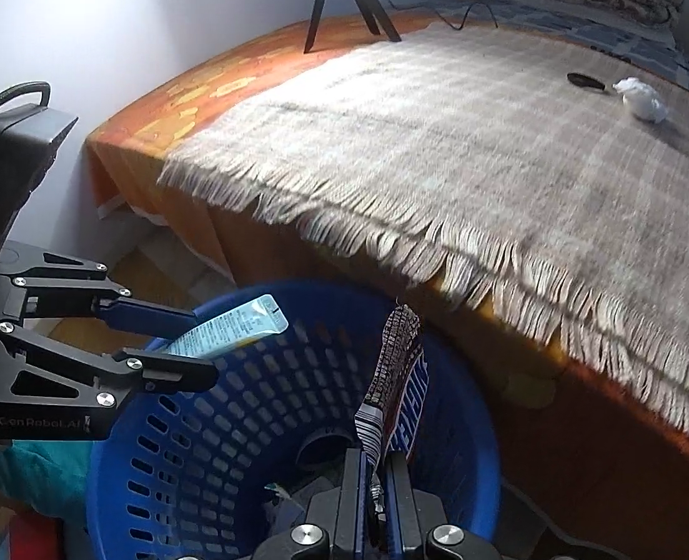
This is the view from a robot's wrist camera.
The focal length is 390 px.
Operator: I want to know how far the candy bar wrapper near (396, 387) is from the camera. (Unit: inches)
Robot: 5.0 inches
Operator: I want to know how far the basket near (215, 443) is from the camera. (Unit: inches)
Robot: 11.9 inches
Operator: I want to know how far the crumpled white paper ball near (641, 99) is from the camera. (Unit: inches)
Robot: 9.0 inches
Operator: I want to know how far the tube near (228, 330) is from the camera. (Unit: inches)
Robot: 7.4 inches
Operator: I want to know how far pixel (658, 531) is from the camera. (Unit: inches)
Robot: 4.9 inches
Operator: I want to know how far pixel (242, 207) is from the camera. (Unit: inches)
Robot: 9.6 inches
